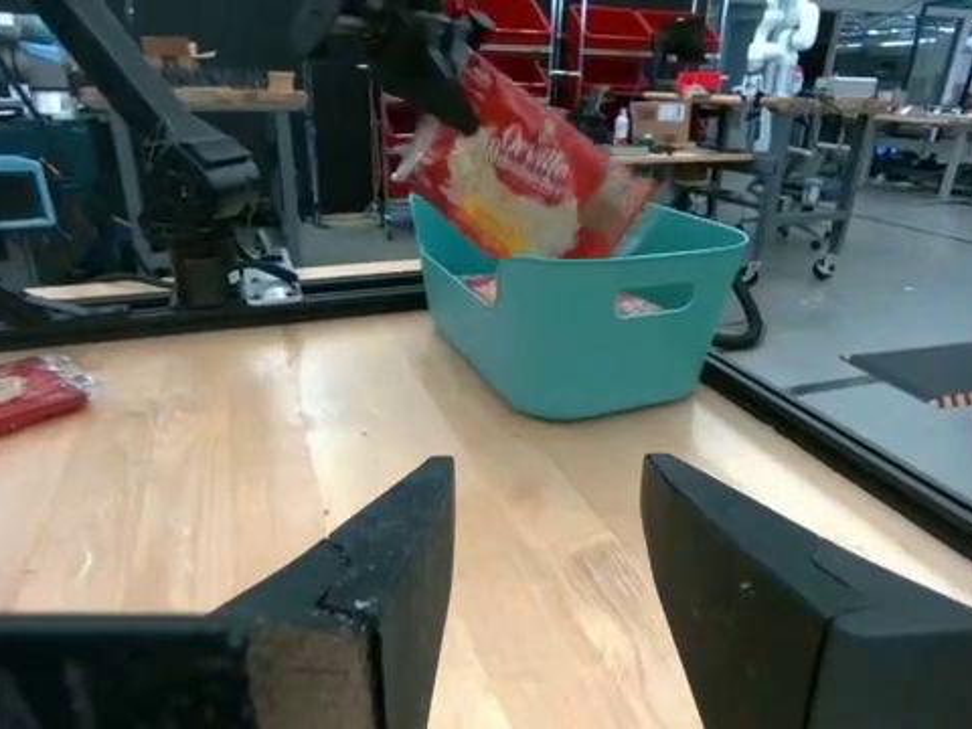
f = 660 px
**After a 0.19 m push forward along its pointing axis, is the end effector still shy of the red popcorn packet near column 523, row 183? (yes/no)**
Yes.

**What is the separation between the fingertips and the teal basket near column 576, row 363?**
My estimate: 0.319 m.

**Quick one: in the hand's frame, is the red popcorn packet near column 523, row 183 up or down from the tool line, and how far?**
You need 0.017 m up.

